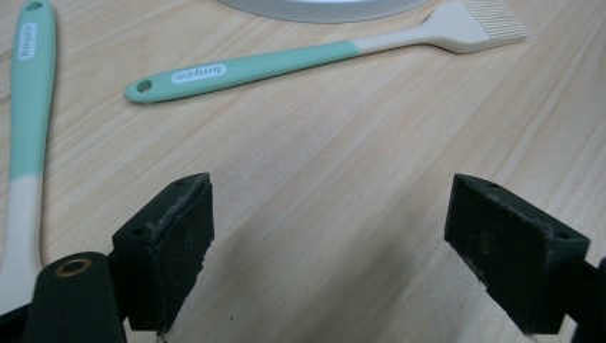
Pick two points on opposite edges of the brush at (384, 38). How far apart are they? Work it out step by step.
Actual span ≈ 19.0 cm
Opposite edges: (152, 75), (516, 18)
Apparent span = sqrt((516 - 152)^2 + (75 - 18)^2) = 368 px
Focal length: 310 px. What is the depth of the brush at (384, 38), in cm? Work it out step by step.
Depth = focal length * actual span / apparent span = 310 * 19.0 / 368 = 16.0 cm
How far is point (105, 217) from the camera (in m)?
0.117
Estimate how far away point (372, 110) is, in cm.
14.2
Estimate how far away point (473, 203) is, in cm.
8.0
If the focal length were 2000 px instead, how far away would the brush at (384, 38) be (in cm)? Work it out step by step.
Depth = focal length * actual span / apparent span = 2000 * 19.0 / 368 = 103.3 cm
